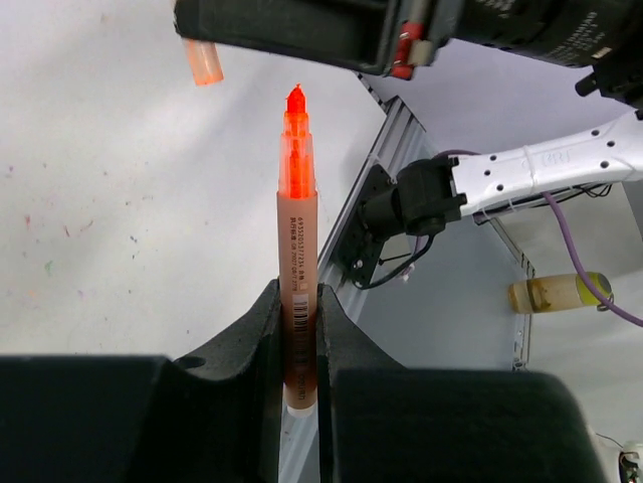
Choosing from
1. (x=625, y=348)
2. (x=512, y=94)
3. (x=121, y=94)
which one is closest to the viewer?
(x=121, y=94)

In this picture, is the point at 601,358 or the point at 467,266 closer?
the point at 467,266

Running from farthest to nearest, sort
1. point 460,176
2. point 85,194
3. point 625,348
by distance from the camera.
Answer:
point 625,348 > point 460,176 > point 85,194

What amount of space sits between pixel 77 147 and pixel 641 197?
0.92 meters

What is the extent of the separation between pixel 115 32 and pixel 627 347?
1272 millimetres

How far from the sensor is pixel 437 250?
2.273ft

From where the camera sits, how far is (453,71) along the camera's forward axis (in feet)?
2.16

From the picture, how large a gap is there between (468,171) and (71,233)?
400 millimetres

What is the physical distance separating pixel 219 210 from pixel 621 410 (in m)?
1.34

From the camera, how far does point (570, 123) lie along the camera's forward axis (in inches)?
25.57

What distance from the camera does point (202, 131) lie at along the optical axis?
42.8 cm

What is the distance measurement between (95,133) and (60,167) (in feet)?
0.15

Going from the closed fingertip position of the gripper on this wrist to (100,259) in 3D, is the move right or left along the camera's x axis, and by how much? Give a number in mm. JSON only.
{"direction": "left", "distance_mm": 180}

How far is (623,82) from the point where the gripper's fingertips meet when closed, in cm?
20.7

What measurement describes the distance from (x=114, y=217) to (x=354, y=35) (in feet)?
0.91

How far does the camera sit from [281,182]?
4.02 inches

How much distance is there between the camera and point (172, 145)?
0.40 meters

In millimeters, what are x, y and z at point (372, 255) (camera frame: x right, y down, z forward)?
(73, 15, 551)

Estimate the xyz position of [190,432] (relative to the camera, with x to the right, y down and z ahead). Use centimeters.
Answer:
(-1.5, 2.2, 4.6)

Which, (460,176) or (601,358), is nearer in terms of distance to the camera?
(460,176)

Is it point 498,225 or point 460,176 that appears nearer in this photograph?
point 460,176

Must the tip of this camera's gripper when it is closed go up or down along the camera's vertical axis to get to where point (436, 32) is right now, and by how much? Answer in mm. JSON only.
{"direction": "up", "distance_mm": 99}

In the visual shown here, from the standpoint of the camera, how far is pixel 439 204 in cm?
45.0

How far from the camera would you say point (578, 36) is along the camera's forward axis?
0.600 feet

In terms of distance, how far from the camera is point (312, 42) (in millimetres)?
158

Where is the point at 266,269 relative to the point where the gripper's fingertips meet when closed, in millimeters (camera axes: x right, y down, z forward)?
(-54, 10, 293)

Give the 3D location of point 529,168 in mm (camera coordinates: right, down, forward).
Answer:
(228, -82, 423)
